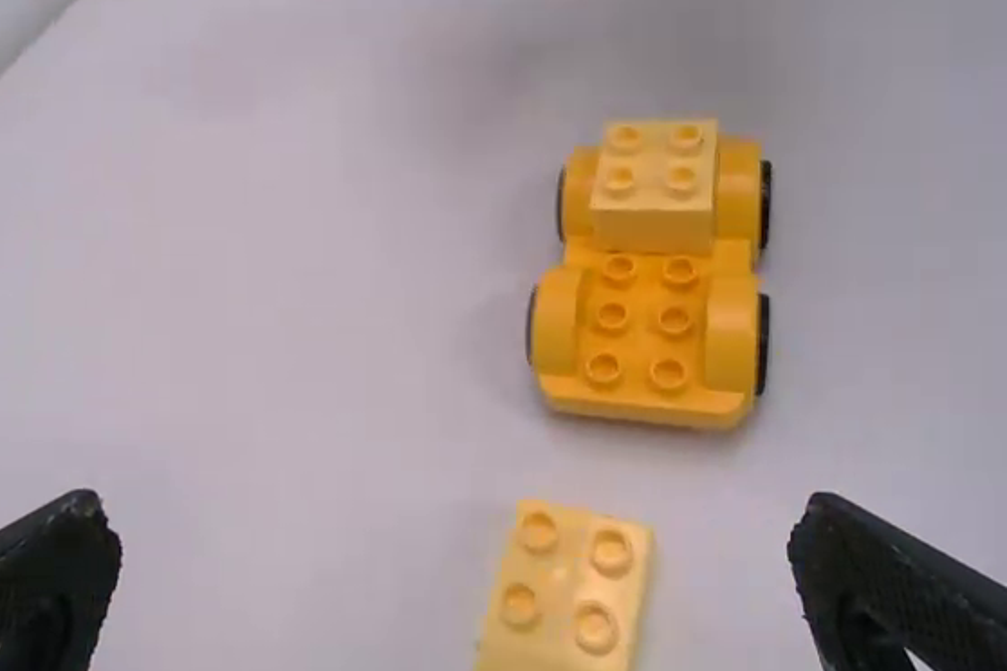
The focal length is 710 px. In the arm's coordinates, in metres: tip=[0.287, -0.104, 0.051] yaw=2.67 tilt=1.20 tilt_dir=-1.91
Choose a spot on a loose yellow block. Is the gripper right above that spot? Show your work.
Loose yellow block: at (560, 603)
Going straight down, the gripper lands at: (565, 654)
Offset right in the image: about 0.000 m
Offset up in the image: about 0.010 m
Image right, in the arm's axes = (cos(yaw), sin(yaw)) = (cos(2.67), sin(2.67)) = (-0.891, 0.454)
Image up, in the arm's axes = (-sin(yaw), cos(yaw)) = (-0.454, -0.891)
Move = offset right * image right + offset up * image up = 0.000 * (-0.891, 0.454) + 0.010 * (-0.454, -0.891) = (-0.005, -0.009) m
New position = tip + move = (0.287, -0.104) + (-0.005, -0.009) = (0.282, -0.113) m
Distance to move = sqrt((-0.005)^2 + (-0.009)^2) = 0.010 m
Lined up (within 0.02 m)? 0.010 < 0.02, so yes
